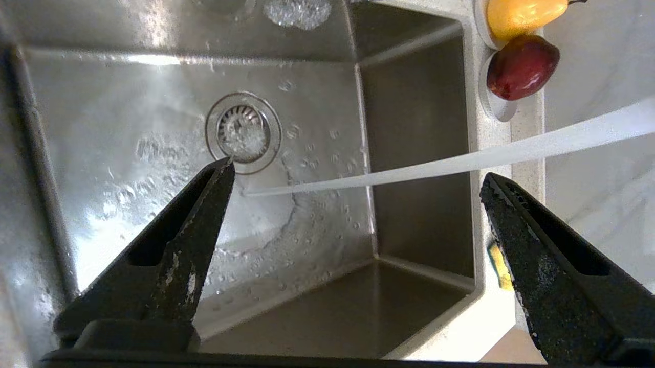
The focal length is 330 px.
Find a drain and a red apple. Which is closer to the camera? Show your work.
Drain: pixel (242, 132), depth: about 50.7 cm
Red apple: pixel (524, 63), depth: about 45.5 cm
Compare the depths: 45.5 < 50.7
Closer: red apple
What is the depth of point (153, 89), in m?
0.424
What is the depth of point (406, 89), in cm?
57.8
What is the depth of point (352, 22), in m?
0.424
